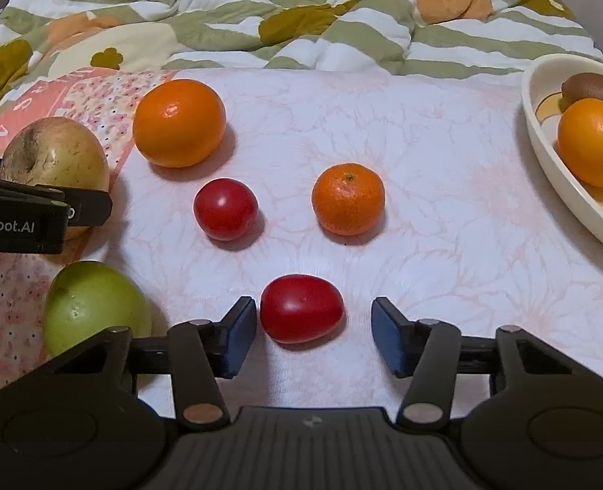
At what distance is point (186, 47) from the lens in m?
0.592

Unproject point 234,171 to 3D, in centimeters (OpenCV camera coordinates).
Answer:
(-3.9, -4.3, 21.4)

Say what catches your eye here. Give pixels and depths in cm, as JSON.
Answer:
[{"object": "round red tomato", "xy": [225, 208], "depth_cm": 17.5}, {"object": "small mandarin", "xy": [347, 198], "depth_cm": 16.9}, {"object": "green fruit", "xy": [95, 306], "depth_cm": 13.0}, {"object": "cream bowl", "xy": [538, 128], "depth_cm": 17.5}, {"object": "oblong red tomato", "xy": [301, 309], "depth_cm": 14.9}]

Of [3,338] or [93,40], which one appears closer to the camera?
[3,338]

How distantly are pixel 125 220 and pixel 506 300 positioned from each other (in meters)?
0.210

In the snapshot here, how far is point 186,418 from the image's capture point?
5.9 cm

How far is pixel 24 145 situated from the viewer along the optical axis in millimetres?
158

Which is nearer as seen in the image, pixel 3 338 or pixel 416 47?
pixel 3 338

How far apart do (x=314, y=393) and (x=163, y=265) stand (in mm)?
99

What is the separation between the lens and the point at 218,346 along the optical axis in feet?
0.326

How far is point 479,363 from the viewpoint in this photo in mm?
90

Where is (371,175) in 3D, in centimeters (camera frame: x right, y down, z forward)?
(3.3, -3.3, 17.3)

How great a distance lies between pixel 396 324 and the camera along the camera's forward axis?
11.2 cm

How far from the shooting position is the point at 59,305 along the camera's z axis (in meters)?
0.128

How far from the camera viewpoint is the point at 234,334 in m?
0.111

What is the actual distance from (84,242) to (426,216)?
19.4cm

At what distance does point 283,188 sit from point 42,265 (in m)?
0.155

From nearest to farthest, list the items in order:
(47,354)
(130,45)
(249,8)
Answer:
(47,354) → (130,45) → (249,8)
